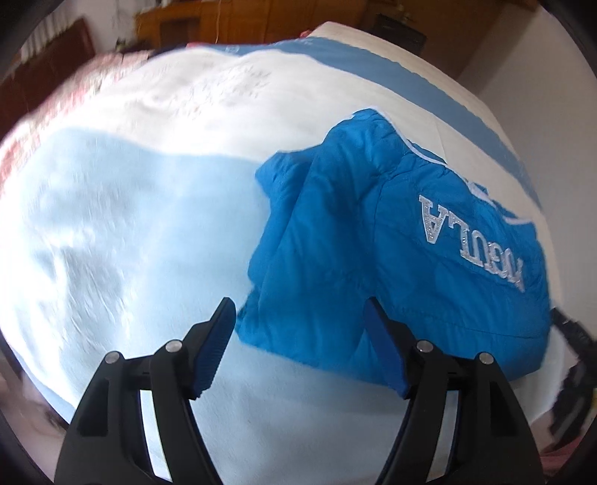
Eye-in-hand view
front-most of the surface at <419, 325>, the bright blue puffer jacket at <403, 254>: the surface at <419, 325>
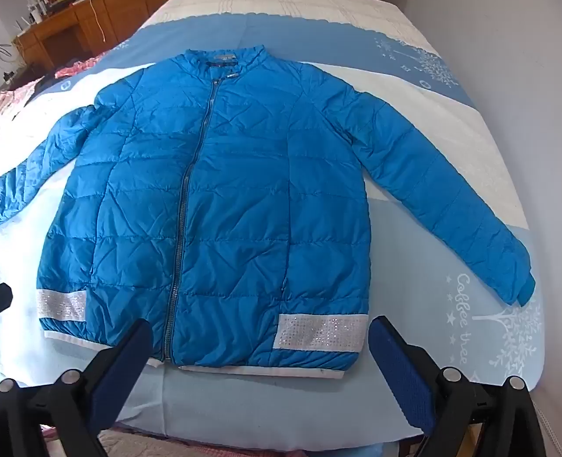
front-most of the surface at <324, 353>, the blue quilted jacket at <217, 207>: the surface at <324, 353>
